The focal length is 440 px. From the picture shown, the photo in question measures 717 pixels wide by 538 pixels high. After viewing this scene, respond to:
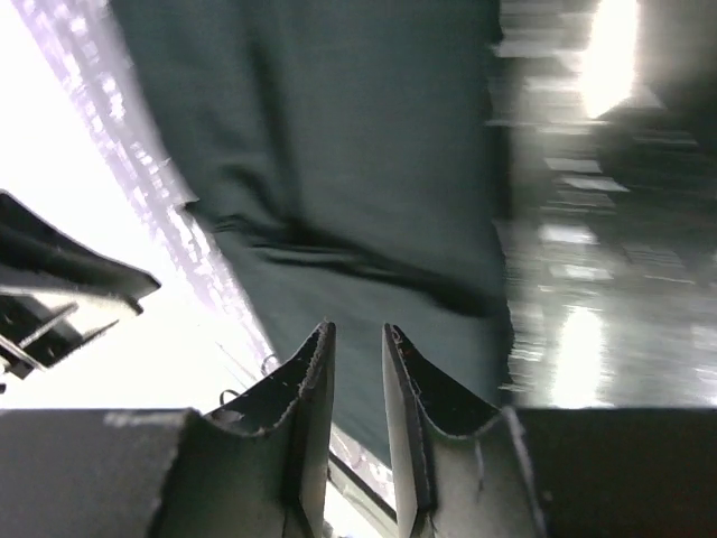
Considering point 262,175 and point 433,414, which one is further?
point 262,175

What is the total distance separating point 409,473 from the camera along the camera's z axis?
0.301 feet

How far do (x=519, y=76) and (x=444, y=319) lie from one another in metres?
0.111

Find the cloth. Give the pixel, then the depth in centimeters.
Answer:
(359, 136), 17.0 centimeters

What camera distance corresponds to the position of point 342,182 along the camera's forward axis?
19.5cm

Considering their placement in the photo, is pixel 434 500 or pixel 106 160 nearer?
pixel 434 500

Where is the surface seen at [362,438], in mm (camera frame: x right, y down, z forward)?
(-1, 152, 403)

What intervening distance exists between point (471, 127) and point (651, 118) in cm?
4.8

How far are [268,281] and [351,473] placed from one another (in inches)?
13.42

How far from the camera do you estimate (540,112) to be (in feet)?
0.365

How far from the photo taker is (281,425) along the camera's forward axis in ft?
0.218

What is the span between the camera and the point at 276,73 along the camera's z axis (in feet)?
0.612

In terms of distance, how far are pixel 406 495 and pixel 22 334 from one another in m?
0.265

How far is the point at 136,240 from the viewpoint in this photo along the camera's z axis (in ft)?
2.394

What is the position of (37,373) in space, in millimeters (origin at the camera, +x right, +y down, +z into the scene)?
(-201, 62, 268)

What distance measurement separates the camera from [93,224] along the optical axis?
26.73 inches

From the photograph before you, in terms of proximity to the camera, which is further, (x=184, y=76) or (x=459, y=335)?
(x=184, y=76)

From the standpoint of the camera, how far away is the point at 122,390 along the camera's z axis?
81.6cm
